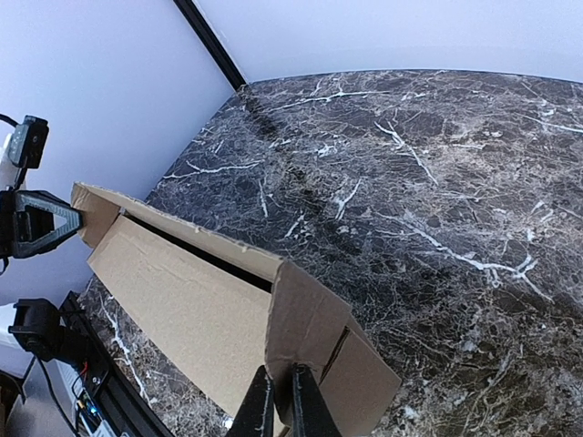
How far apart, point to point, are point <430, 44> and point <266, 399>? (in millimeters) Roughly 614 mm in a straight line.
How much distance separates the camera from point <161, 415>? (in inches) About 12.8 in from the camera.
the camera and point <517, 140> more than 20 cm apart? Yep
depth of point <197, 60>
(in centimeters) Roughly 75.4 cm from the viewpoint.
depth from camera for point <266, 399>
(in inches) Its depth is about 2.8 in.
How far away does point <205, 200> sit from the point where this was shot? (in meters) About 0.551 m from the camera.
